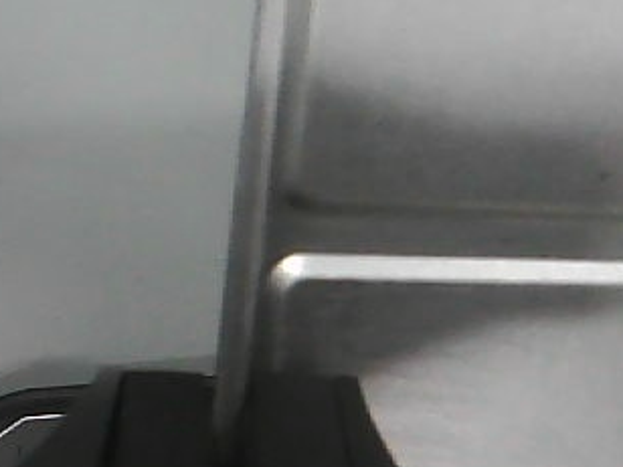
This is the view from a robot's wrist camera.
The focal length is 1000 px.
> Let me check the distance from the spot at (407, 459) to the spot at (363, 358). Report lengths in mm. Answer in a sentence.
A string stretched from the spot at (407, 459) to the spot at (363, 358) would measure 22 mm.
> Checking: how far is the spot at (591, 118) from my camera right now, in mm? Answer in a sentence.
Along the camera's viewing axis, the spot at (591, 118) is 150 mm out.
> i need the depth for the spot at (611, 381)
Report lengths in mm. Answer in a sentence.
Looking through the camera, the spot at (611, 381) is about 158 mm away.
> Give me the range from the camera to the spot at (53, 19). Report lengths in mm. Answer in a sentence.
The estimated depth of the spot at (53, 19) from the camera is 899 mm.
> From where this photo was taken, how far away is the spot at (407, 459), in mm? Answer in a sentence.
The spot at (407, 459) sits 157 mm from the camera.
> How far off is the spot at (53, 19) from the spot at (219, 370), in mm? Answer in a sentence.
Between the spot at (219, 370) and the spot at (53, 19), the distance is 845 mm.
